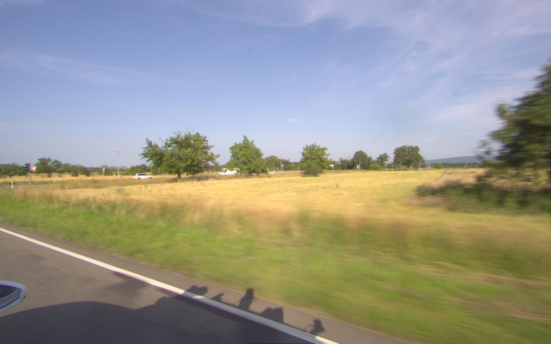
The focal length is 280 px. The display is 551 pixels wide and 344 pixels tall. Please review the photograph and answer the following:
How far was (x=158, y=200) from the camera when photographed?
31.6 ft

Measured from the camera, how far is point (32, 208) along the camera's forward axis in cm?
1219

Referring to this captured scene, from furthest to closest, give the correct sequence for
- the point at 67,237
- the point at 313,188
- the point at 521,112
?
the point at 313,188 > the point at 521,112 > the point at 67,237

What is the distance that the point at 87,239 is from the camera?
6.52 m

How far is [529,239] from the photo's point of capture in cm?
413

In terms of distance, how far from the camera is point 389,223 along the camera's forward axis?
17.7 feet

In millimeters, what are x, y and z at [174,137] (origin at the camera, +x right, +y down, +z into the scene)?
(-13587, -5114, 37634)

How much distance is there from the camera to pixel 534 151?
302 inches

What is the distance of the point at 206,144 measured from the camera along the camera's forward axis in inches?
1644

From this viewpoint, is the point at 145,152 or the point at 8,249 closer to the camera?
the point at 8,249

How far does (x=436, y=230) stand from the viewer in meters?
4.80

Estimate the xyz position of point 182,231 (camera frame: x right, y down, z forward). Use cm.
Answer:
(-247, 137, 742)

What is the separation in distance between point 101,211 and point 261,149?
43.7 metres

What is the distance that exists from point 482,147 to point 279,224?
7039 mm

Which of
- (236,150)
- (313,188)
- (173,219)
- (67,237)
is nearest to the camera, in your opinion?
(67,237)

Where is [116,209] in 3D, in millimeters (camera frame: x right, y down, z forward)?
(-6196, 1201, 10928)

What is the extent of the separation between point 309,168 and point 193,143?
2777cm

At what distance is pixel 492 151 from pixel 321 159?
68.1 metres

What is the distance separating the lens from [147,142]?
38.3 meters

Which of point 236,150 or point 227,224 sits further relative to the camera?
point 236,150

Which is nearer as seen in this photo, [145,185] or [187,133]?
[145,185]

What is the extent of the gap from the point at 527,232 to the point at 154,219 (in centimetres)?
902

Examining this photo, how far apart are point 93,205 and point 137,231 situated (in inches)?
255
